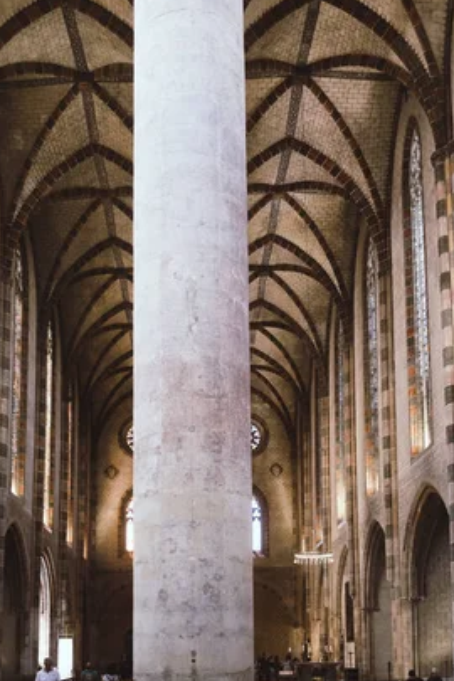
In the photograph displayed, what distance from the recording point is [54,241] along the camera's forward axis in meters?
38.9

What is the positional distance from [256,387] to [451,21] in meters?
33.7

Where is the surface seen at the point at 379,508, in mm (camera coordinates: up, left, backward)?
(-5090, -4603, -34550)

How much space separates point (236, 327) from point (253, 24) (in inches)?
716

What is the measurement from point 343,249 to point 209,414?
2964 centimetres

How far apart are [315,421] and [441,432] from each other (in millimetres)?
23921

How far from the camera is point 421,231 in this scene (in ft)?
99.4

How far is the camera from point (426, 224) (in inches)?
1153

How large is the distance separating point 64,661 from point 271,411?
18174 mm

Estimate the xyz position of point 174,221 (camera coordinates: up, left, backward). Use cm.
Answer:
(117, 52, -1119)

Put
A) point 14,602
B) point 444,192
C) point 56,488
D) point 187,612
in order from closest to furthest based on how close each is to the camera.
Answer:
point 187,612
point 444,192
point 14,602
point 56,488

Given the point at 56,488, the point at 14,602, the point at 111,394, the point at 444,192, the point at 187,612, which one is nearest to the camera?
the point at 187,612

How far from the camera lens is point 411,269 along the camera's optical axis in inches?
1236

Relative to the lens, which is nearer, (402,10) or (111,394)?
(402,10)

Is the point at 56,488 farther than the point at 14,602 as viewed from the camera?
Yes

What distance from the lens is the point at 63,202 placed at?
124ft

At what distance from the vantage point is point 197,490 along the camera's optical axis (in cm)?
1042

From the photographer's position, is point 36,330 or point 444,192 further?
point 36,330

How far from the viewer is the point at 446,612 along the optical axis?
30388 mm

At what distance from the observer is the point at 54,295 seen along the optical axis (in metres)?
39.6

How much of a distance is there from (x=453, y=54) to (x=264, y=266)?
18147 mm

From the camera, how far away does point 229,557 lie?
1043 cm

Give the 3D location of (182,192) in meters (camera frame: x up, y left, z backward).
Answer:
(1.46, 0.44, -11.27)
